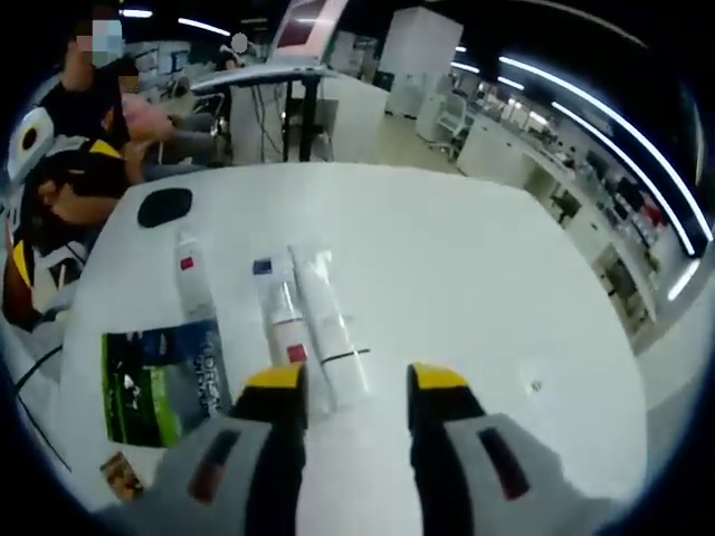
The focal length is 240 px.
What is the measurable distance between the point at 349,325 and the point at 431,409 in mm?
154

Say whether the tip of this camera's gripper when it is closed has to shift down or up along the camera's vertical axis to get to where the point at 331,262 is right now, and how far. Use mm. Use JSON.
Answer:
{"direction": "up", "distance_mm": 57}

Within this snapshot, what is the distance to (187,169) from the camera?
63.7 centimetres

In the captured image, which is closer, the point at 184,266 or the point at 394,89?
the point at 184,266

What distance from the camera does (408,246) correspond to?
1.025ft

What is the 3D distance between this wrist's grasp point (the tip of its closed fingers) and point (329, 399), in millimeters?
59

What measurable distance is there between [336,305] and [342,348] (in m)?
0.061

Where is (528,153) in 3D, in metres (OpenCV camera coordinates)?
(1.762, -1.133, 1.716)

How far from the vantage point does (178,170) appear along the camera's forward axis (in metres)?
0.615

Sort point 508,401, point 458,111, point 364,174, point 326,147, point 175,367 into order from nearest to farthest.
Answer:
point 175,367 < point 508,401 < point 364,174 < point 326,147 < point 458,111

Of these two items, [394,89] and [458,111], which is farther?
[394,89]

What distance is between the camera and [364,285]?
25.5 cm

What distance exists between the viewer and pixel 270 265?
9.66 inches

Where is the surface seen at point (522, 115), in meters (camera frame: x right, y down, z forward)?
(3.304, -2.968, 3.079)

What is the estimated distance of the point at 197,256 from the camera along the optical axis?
19.9 centimetres

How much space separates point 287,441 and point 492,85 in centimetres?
551.7

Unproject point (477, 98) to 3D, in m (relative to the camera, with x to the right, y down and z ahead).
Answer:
(2.445, -3.345, 3.389)

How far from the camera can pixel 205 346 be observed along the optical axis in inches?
6.67

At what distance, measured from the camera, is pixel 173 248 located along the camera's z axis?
0.230 metres

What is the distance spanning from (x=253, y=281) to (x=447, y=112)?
11.231 ft

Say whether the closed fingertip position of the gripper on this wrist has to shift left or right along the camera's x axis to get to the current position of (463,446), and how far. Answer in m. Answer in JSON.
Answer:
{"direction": "right", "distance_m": 0.018}

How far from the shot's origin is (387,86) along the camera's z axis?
3.311 meters

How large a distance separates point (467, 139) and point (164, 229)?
304.8cm

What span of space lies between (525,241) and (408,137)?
3274 millimetres

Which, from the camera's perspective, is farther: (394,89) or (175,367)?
(394,89)

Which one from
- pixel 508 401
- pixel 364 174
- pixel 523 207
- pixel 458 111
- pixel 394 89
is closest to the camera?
pixel 508 401

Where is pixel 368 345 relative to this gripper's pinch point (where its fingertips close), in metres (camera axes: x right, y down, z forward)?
(-0.001, 0.020, 0.081)
